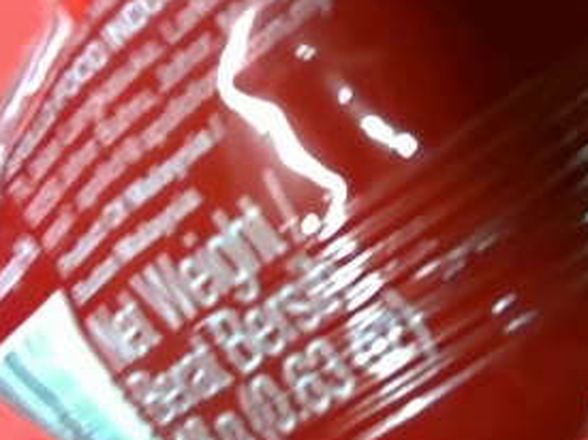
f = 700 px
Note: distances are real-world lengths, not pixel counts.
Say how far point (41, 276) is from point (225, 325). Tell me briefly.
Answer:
approx 1.8 centimetres
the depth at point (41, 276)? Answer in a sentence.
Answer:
I'd say 7.0 centimetres.
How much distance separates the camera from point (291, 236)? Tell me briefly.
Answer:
About 6.1 centimetres from the camera.
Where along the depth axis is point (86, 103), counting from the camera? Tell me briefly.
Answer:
Approximately 6.7 centimetres.
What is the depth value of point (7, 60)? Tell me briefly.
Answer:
Approximately 7.9 centimetres.
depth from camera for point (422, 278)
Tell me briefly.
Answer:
About 5.9 centimetres.
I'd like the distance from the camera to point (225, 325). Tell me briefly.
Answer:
Depth: 6.5 centimetres.
